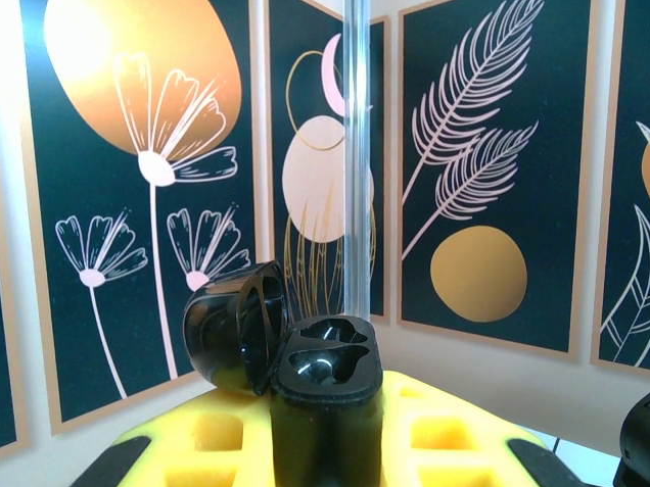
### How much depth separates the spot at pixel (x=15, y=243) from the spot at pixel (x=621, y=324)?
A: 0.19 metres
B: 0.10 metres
A

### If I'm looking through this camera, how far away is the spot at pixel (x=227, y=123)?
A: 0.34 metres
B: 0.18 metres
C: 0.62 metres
C

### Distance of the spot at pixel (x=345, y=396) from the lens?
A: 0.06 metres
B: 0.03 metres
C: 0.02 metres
A

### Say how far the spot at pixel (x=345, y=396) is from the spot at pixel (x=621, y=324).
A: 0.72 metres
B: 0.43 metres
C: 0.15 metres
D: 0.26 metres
A

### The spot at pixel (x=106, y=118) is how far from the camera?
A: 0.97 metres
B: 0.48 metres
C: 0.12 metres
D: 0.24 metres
B

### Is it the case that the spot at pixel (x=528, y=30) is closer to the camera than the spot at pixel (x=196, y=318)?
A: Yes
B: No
B

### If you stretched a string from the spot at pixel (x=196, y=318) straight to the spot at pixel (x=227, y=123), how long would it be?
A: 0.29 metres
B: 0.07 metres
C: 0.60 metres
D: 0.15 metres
C

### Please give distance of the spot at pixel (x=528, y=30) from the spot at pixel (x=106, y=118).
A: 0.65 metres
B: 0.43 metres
A

